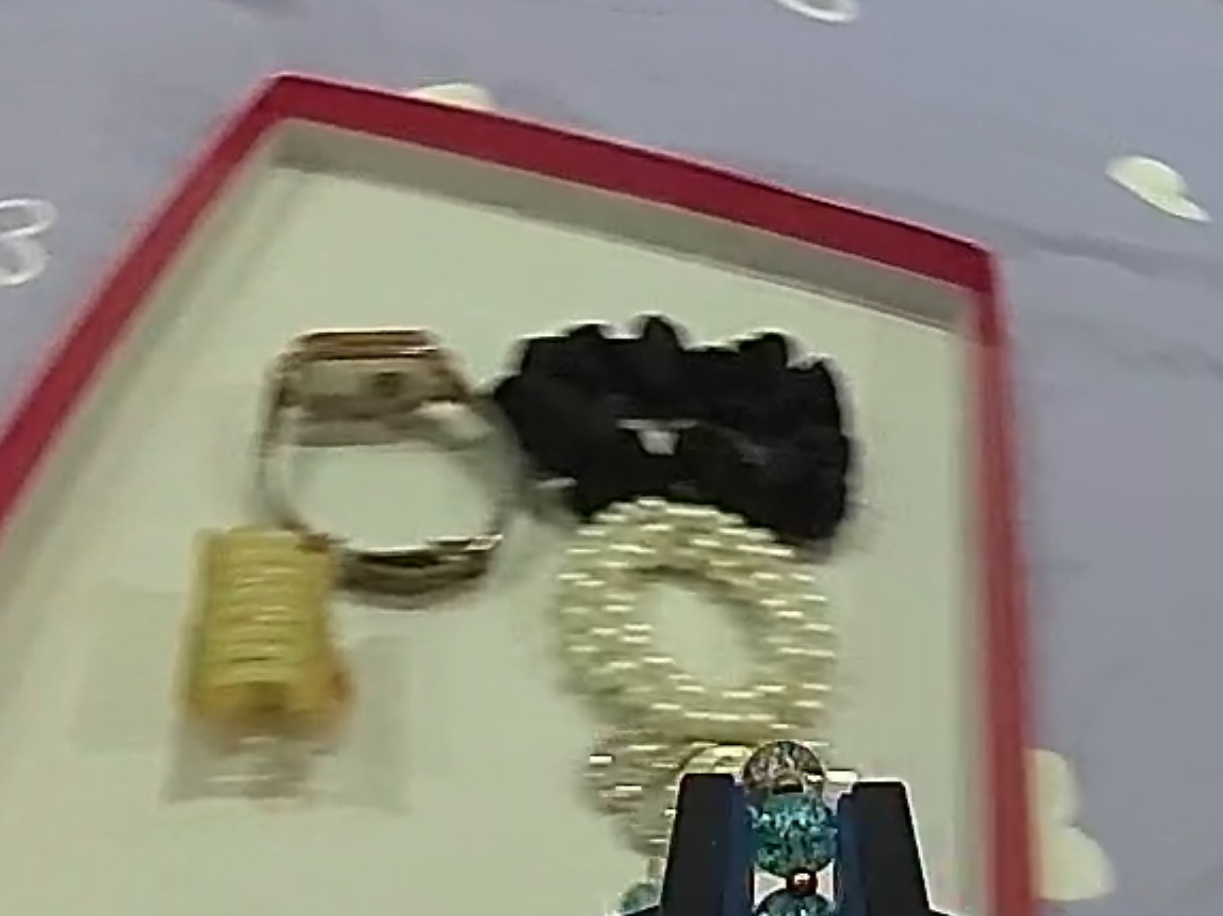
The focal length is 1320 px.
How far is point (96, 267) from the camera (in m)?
0.293
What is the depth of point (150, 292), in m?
0.286
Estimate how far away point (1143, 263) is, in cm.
41.7
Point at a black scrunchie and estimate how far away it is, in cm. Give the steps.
Position in the image: (614, 418)
Edge pixels: (492, 403), (850, 445)
Span in the image = sqrt((850 - 492)^2 + (445 - 403)^2) = 360 px
Real span: about 8.5 cm
Depth = focal length * real span / span in the image = 1320 * 8.5 / 360 = 31.2 cm
